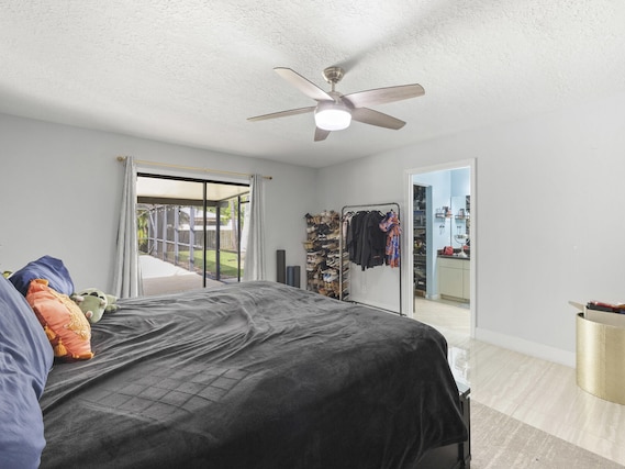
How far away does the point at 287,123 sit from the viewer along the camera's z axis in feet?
11.0

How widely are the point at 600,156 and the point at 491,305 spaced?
5.62 feet

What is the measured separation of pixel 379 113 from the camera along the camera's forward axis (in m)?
2.24

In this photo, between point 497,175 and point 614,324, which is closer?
point 614,324

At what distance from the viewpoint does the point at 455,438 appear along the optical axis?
152 centimetres

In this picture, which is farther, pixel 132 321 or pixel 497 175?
pixel 497 175

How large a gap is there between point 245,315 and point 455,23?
81.3 inches

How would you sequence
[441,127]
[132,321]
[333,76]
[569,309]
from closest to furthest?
1. [132,321]
2. [333,76]
3. [569,309]
4. [441,127]

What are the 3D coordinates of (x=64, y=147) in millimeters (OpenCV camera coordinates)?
(-2685, -940, 3443)

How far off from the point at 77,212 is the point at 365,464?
12.6 feet

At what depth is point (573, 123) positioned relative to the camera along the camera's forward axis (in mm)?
2841

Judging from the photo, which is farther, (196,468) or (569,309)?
(569,309)

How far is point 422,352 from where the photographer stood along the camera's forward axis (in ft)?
5.11

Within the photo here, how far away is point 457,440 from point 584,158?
8.93 ft

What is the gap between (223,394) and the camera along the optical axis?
3.34 feet

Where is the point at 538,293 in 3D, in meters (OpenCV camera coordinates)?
(2.23, 0.58, 3.08)

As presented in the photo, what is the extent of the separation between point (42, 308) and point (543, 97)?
3.69 metres

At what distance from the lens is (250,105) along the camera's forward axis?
2897mm

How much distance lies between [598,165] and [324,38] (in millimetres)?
2609

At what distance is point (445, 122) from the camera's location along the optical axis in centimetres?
331

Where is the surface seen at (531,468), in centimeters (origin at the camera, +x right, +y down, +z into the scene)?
(117, 125, 168)

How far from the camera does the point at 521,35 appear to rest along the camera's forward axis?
6.04 ft

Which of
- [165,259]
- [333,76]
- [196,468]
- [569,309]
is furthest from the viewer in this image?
[165,259]
